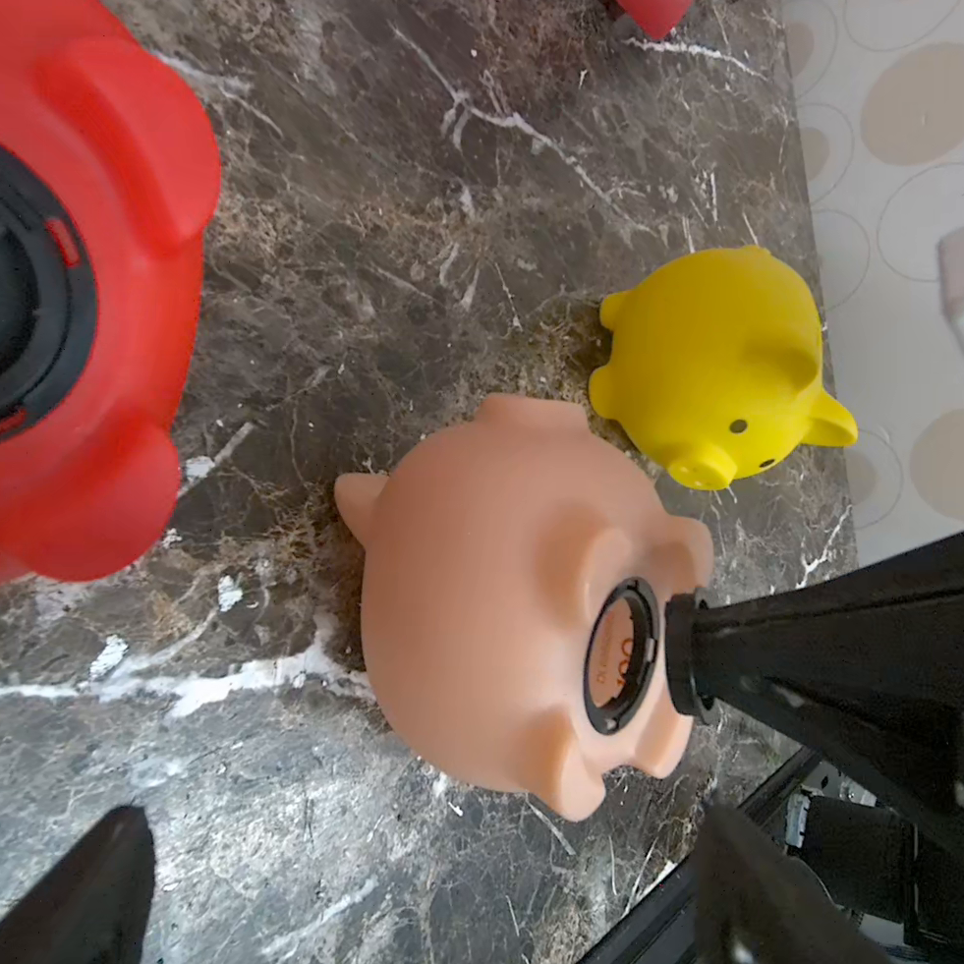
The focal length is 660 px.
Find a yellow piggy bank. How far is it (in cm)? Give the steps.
Pixel: (708, 385)
Opposite edges: (671, 262), (745, 475)
Span in the image = sqrt((745 - 671)**2 + (475 - 262)**2) = 225 px
Actual span ~ 10.9 cm
Depth = focal length * actual span / span in the image = 660 * 10.9 / 225 = 32.0 cm
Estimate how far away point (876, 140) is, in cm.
68.6
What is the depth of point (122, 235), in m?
0.11
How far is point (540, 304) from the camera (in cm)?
34.6
